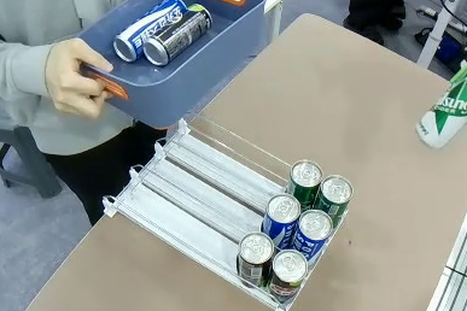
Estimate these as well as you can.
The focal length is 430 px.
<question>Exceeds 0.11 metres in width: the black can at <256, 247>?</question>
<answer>No.</answer>
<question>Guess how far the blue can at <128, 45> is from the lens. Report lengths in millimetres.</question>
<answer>~593 millimetres.</answer>
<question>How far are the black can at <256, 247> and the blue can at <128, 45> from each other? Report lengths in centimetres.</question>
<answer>~36.3 centimetres.</answer>
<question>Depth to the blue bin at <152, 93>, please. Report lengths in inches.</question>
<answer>~20.7 inches.</answer>
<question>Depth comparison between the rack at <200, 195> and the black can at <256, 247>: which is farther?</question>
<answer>The rack.</answer>
